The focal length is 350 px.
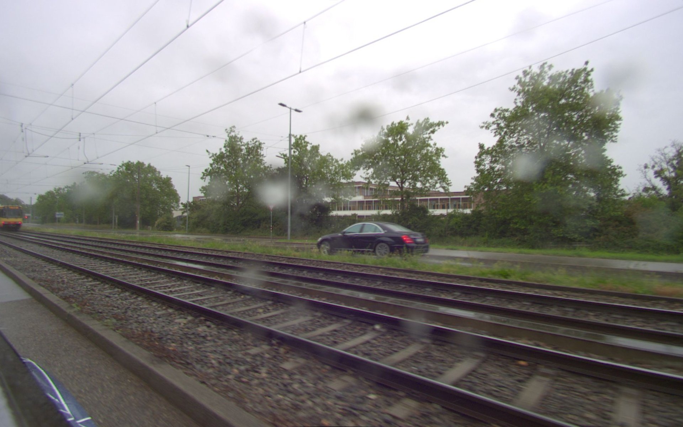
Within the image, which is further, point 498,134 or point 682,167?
point 682,167

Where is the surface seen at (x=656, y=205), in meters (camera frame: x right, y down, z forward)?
(24.95, -0.48, 27.64)

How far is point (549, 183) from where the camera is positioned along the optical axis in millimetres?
24308

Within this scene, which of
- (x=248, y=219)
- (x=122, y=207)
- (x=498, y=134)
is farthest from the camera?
(x=122, y=207)

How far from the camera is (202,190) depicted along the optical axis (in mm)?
44130

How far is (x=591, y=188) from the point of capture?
80.5ft

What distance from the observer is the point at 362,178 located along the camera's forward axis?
122 feet

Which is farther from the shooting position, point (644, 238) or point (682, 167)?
point (682, 167)

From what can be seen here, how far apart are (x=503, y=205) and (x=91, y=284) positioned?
28132 millimetres

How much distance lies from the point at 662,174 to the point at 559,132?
62.8 feet

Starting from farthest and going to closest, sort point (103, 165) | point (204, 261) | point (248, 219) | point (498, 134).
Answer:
point (248, 219), point (498, 134), point (103, 165), point (204, 261)

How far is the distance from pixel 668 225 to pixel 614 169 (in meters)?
6.63

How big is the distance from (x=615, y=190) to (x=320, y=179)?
2635 cm

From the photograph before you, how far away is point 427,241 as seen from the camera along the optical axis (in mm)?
12268

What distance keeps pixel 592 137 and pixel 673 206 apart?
13975 millimetres

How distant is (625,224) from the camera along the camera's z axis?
2483 centimetres

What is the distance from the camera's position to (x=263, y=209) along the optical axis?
49959 millimetres

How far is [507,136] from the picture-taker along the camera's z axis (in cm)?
2936

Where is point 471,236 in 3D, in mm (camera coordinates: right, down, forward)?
(11628, 1974, 30521)

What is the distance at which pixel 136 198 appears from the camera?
7063cm

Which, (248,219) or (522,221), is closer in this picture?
(522,221)

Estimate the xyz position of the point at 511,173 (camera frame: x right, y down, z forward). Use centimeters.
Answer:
(1371, -293, 2777)

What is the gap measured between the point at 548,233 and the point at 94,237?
3732 cm
